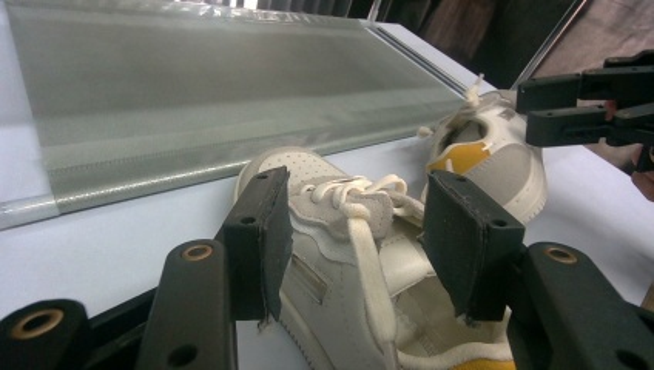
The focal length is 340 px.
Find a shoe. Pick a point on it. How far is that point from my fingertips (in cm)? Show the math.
Where the fingertips would meet: pixel (355, 207), depth ≈ 11.4 cm
Shoe: pixel (480, 150), depth ≈ 21.0 cm
Ahead = object depth − fingertip depth = 21.0 − 11.4 = 9.6 cm
Right of the fingertips ≈ 8.7 cm
Down from the fingertips ≈ -3.0 cm
Distance = √(ahead² + right² + down²) = √(9.6² + 8.7² + (-3.0)²) = 13.3 cm
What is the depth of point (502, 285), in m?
0.076
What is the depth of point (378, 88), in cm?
37.4
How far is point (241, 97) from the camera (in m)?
0.276
